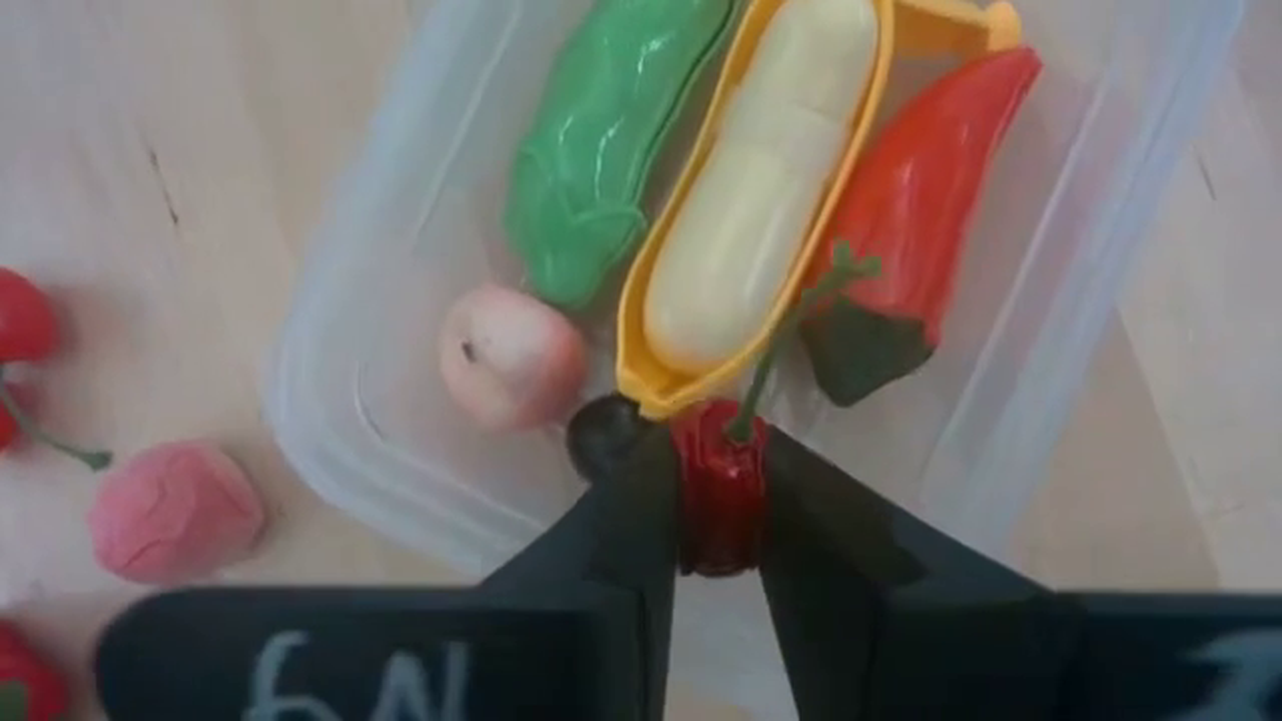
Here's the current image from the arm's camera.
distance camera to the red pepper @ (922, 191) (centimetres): 14.0
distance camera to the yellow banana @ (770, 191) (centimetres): 13.4
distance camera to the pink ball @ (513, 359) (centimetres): 13.2
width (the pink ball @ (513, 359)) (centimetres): 3.2
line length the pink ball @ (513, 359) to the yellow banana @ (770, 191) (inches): 2.5
